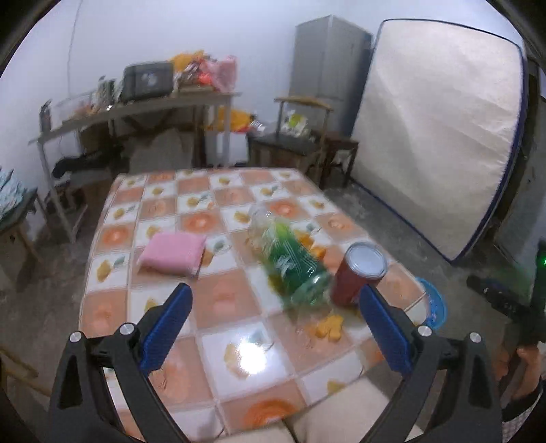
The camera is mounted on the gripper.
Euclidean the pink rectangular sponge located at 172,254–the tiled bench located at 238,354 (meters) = 0.184
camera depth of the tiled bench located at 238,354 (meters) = 0.224
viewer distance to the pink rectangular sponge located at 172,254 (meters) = 0.305
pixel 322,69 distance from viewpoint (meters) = 1.398
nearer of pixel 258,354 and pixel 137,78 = pixel 258,354
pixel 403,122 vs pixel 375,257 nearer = pixel 375,257
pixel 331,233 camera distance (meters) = 0.433
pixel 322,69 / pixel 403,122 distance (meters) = 0.834
